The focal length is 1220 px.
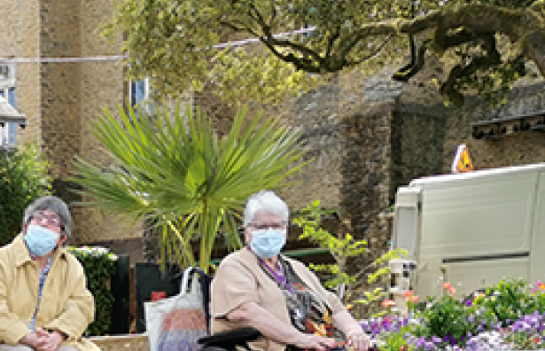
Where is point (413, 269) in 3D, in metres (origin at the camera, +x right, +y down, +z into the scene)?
(1.87, 1.25, 16.48)

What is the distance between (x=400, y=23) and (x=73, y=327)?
349 inches

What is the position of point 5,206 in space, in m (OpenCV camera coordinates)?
(-5.86, 0.68, 26.52)

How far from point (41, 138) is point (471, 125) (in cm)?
1310

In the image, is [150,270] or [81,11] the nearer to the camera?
[150,270]

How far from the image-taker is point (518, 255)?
15257 mm

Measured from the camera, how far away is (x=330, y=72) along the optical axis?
1464 cm

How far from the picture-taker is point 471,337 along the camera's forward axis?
825 centimetres

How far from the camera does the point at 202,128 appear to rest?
37.1 ft

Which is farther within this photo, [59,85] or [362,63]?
[59,85]

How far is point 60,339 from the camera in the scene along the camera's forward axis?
543 centimetres

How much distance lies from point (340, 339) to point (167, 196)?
234 inches

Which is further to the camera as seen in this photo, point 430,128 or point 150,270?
point 430,128

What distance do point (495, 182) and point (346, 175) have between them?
8.66m

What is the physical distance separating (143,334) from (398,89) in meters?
9.61

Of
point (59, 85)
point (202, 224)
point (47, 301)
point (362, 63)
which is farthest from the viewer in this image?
point (59, 85)

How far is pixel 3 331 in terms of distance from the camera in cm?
531

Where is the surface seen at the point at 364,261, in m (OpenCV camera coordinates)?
(1.68, 1.58, 22.60)

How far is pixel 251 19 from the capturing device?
14975 mm

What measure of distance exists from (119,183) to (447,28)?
4207 mm

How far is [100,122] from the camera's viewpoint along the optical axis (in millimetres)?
11886

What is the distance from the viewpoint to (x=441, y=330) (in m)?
8.40

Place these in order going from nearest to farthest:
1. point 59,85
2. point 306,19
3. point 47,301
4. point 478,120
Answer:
1. point 47,301
2. point 306,19
3. point 478,120
4. point 59,85
